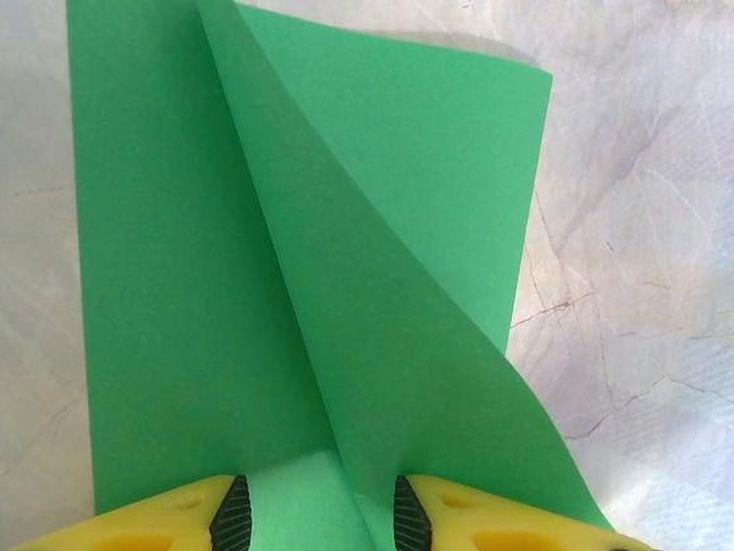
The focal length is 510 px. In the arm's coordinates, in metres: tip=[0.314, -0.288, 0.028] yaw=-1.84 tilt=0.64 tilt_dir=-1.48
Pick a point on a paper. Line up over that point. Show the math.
Paper: at (171, 284)
Spot straight below the gripper: (297, 481)
Offset right in the picture ≈ -0.023 m
Offset up in the picture ≈ 0.041 m
Picture right, in the arm's axes = (cos(yaw), sin(yaw)) = (cos(-1.84), sin(-1.84)) = (-0.266, -0.964)
Picture up, in the arm's axes = (-sin(yaw), cos(yaw)) = (0.964, -0.266)
Move = offset right × picture right + offset up × picture up = -0.023 × (-0.266, -0.964) + 0.041 × (0.964, -0.266) = (0.046, 0.011) m
Goal = tip + move = (0.314, -0.288) + (0.046, 0.011) = (0.360, -0.277) m
Distance to move = √(0.046² + 0.011²) = 0.047 m
Lined up before the move (within 0.02 m)? 0.047 ≥ 0.02, so no
